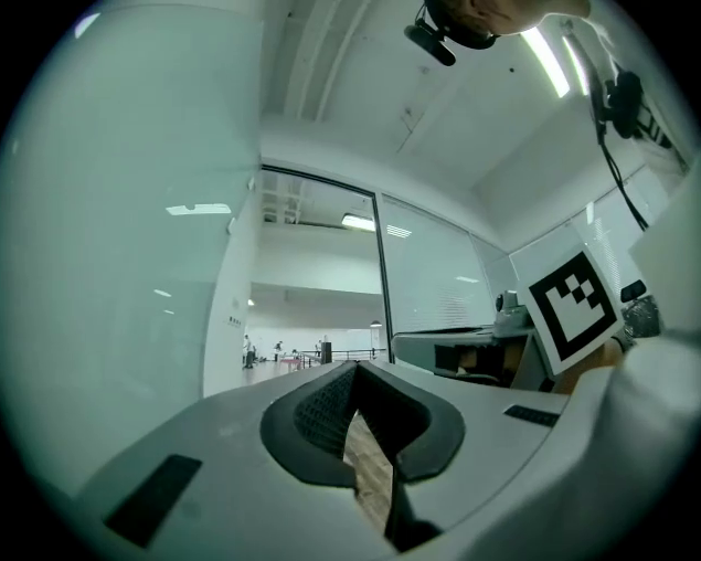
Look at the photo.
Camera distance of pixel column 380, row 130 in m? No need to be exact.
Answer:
Roughly 1.7 metres.
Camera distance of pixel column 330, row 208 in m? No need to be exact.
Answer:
Roughly 2.9 metres.
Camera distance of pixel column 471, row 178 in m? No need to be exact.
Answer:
Roughly 2.3 metres.
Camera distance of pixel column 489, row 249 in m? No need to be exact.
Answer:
Roughly 1.8 metres.
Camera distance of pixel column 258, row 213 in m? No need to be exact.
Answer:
Roughly 2.3 metres.
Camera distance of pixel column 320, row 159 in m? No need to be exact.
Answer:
Roughly 1.2 metres.
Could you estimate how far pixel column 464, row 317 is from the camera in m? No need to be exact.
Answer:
Roughly 1.1 metres.
